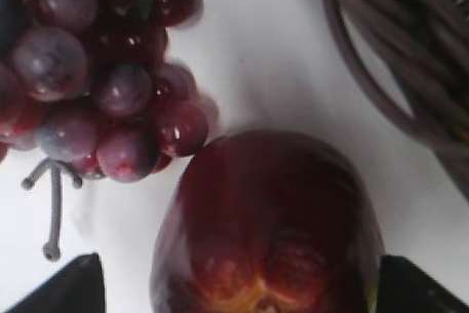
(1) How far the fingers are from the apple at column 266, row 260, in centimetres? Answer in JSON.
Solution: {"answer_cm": 1.7}
